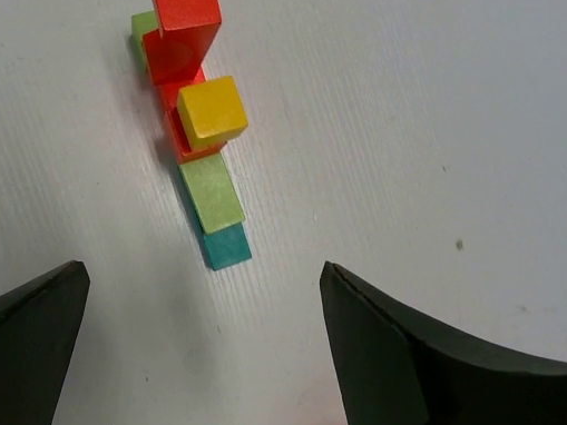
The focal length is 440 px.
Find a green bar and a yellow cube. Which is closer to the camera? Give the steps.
Green bar: at (205, 176), depth: about 24.4 cm
Yellow cube: at (211, 107), depth: about 19.5 cm
Compare the depths: 19.5 < 24.4
Closer to the camera: yellow cube
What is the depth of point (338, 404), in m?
0.29
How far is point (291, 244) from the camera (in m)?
0.28
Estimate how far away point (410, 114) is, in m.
0.30
